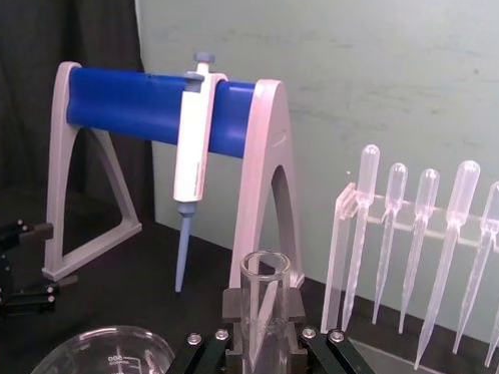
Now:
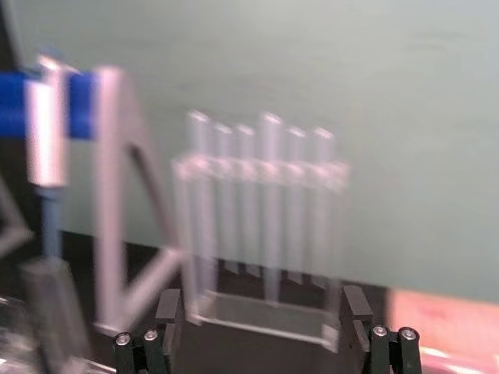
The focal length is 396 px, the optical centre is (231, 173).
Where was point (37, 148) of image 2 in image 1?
[180, 161]
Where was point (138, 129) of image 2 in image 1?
[285, 148]
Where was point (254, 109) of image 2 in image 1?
[383, 119]
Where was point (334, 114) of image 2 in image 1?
[483, 136]
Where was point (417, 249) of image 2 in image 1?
out of view
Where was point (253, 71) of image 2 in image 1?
[390, 77]
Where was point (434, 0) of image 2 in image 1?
out of view
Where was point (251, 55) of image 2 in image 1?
[390, 59]
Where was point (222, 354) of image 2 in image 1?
out of view
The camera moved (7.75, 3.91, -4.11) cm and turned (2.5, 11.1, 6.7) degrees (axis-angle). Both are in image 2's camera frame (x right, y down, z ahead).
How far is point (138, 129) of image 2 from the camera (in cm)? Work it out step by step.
Match in image 1: (285, 148)
Lens distortion: small
Corrected for the turn = (285, 148) rotated by (-2.5, -11.1, -6.7) degrees = (206, 164)
Parallax in x = 206 − 138 = 68 px
Pixels from centre = 206 − 231 = -25 px
Depth = (focal length × move right − pixels from centre × move ahead) ÷ parallax = (396 × 7.75 − (-25) × (-4.11)) ÷ 68 = (3069 − 102.75) ÷ 68 = 2966.25 ÷ 68 = 43.6 cm
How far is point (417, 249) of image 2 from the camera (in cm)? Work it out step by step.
Match in image 1: out of view, so can't triangulate
Depth ≈ 78.7 cm
